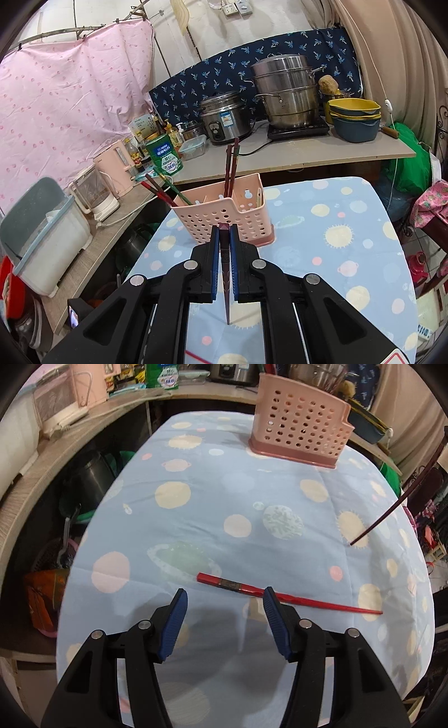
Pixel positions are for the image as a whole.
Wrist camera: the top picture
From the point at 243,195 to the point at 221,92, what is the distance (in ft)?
2.955

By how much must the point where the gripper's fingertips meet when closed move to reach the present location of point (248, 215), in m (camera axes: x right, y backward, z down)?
(0.041, -0.191, 0.014)

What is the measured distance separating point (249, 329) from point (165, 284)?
0.261 m

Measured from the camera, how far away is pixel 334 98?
1.920 ft

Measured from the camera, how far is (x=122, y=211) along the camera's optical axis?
606 mm

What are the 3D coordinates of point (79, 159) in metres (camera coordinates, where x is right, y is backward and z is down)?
(-0.753, -0.651, -0.147)

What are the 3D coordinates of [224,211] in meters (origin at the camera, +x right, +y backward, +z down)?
(-0.001, -0.323, 0.043)

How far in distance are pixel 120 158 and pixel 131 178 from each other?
11.6 centimetres

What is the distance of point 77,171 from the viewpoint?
0.637 meters

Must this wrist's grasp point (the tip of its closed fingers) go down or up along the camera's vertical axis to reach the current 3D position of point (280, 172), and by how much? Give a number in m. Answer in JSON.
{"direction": "up", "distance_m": 0.091}

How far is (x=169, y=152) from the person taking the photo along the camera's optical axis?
0.758 meters

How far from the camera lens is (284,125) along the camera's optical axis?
0.690 metres

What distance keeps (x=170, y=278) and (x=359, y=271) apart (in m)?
0.325

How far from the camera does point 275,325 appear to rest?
39 mm

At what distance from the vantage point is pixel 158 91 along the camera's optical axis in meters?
1.102

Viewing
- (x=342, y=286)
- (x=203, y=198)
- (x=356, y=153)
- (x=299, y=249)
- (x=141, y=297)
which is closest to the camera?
(x=141, y=297)

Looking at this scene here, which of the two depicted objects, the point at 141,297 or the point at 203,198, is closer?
the point at 141,297

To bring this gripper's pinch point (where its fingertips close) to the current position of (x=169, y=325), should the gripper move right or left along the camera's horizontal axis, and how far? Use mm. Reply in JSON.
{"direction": "left", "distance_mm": 19}

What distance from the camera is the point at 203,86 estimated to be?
3.293ft

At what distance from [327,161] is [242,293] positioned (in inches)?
21.98

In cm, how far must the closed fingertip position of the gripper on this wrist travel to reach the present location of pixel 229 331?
23.0

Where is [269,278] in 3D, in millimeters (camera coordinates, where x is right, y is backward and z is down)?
(18, -63, 37)

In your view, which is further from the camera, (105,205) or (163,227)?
(105,205)

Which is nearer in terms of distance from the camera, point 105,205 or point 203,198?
point 203,198

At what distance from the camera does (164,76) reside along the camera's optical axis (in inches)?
43.39

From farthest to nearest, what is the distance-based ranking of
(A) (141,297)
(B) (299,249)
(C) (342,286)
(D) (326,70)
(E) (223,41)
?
(E) (223,41), (D) (326,70), (B) (299,249), (C) (342,286), (A) (141,297)

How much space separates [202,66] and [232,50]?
0.228m
